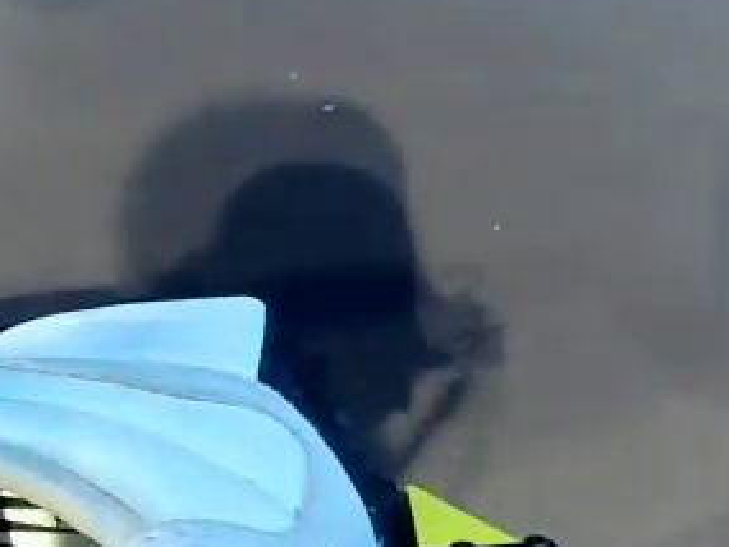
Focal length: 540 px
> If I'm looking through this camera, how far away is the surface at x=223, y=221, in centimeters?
Roughly 18.9 centimeters.
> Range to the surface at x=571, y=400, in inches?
Roughly 8.0 inches.
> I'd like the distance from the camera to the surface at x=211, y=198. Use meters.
Roughly 0.188 meters.
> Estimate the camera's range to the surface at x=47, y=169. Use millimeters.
Roughly 181 millimeters.
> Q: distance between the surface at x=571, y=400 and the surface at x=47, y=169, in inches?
Roughly 8.9 inches.
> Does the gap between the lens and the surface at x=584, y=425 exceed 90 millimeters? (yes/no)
Yes.
